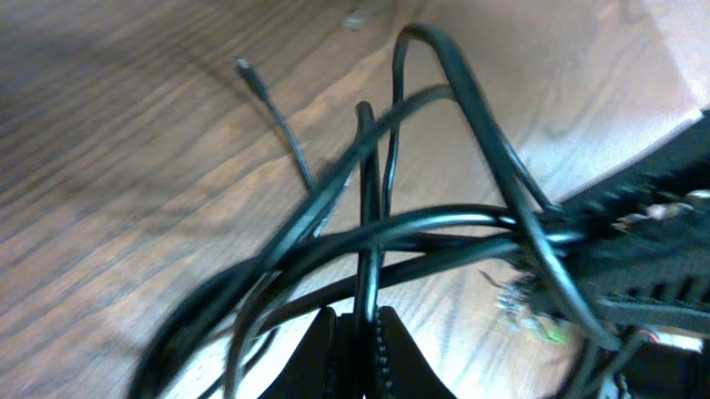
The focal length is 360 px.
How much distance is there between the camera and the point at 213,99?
0.238 m

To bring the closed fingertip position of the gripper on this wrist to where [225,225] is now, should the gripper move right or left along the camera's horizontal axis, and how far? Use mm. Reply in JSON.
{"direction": "left", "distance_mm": 84}

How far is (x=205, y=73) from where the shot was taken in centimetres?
23.8

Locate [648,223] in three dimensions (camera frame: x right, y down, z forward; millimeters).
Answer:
(61, 5, 75)

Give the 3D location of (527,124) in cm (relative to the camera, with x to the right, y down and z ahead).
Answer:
(19.1, -8.5, 40.4)

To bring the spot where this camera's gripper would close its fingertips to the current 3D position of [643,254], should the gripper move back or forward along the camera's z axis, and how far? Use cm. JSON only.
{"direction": "back", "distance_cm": 2.5}

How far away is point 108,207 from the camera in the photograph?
7.99 inches

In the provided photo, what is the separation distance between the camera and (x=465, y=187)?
34.4 centimetres

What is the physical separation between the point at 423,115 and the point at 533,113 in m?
0.167

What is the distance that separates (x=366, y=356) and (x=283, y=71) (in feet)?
0.766

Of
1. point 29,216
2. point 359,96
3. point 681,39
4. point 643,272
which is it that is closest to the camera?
point 643,272

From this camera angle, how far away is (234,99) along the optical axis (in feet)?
0.805

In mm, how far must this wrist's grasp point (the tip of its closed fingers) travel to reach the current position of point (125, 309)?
170

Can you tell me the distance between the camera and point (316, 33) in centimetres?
28.3

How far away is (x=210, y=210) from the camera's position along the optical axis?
230mm

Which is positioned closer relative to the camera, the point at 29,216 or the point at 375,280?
the point at 375,280

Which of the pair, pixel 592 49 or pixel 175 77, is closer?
pixel 175 77

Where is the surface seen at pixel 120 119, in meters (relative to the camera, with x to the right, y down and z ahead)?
(-0.140, -0.048, 0.211)

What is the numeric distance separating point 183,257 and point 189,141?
7.3cm

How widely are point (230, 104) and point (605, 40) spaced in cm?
55.1

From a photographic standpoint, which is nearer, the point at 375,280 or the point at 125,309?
the point at 375,280

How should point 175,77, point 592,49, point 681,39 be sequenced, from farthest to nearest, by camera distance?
point 681,39, point 592,49, point 175,77

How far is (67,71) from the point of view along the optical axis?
200mm

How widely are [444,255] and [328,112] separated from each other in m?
0.213

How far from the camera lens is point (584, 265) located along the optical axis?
7.7 centimetres

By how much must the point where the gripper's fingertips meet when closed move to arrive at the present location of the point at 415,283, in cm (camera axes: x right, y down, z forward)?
(4.9, 3.6, 20.7)

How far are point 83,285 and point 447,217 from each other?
0.206 meters
